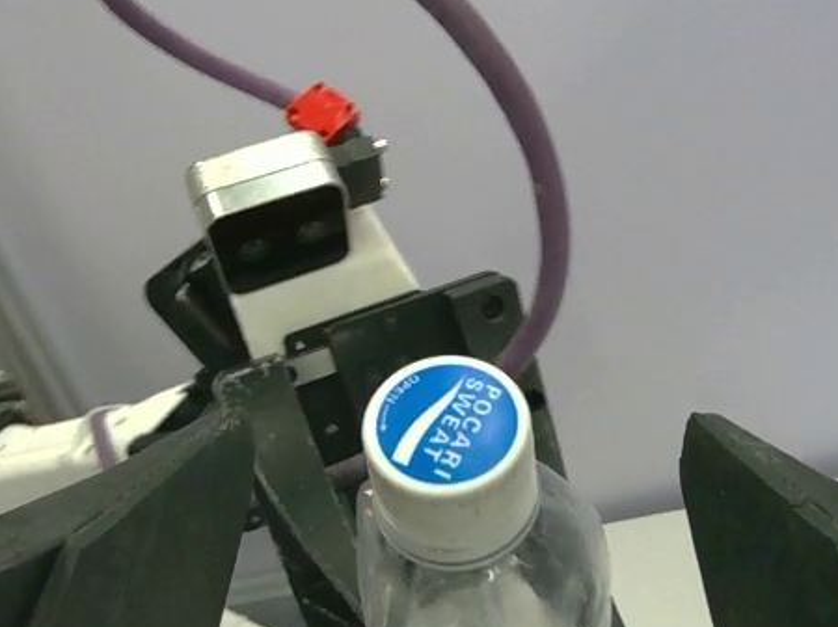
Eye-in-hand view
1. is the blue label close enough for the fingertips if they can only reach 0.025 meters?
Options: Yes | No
Yes
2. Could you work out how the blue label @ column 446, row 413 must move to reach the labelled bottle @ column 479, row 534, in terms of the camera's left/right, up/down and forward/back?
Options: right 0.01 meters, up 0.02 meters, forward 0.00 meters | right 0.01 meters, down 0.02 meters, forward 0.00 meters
right 0.01 meters, down 0.02 meters, forward 0.00 meters
